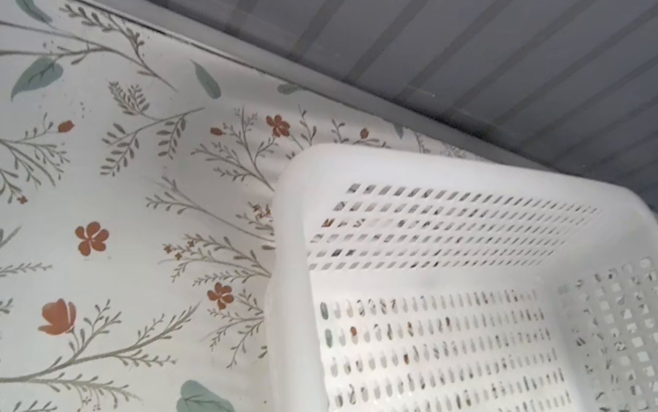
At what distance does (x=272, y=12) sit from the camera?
0.381m

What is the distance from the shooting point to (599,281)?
403 millimetres

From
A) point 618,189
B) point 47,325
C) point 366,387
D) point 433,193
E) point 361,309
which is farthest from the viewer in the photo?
point 618,189

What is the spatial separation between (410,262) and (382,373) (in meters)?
0.071

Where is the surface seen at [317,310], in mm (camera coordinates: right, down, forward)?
(-6, 60, 319)

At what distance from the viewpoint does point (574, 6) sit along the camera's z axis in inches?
14.79

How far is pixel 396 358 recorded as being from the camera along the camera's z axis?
13.30 inches

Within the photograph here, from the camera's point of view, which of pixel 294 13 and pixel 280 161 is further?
pixel 294 13

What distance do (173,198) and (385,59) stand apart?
0.730 feet

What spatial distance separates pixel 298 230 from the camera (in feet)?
0.689

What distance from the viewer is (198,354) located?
276 millimetres

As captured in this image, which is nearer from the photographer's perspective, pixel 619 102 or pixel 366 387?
pixel 366 387

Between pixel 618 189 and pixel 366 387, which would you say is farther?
pixel 618 189

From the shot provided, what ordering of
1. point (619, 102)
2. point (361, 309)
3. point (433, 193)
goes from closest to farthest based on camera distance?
point (433, 193), point (361, 309), point (619, 102)

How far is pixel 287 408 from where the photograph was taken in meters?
0.190

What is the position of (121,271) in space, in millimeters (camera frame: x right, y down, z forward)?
(-108, 31, 271)

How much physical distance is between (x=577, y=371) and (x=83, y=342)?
0.366m

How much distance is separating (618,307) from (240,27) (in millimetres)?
364

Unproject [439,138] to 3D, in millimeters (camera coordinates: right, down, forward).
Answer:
(108, -62, 475)

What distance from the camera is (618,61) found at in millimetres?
429

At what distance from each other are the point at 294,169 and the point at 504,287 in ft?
0.874

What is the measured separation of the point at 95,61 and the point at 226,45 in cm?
10.2

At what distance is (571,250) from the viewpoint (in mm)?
417
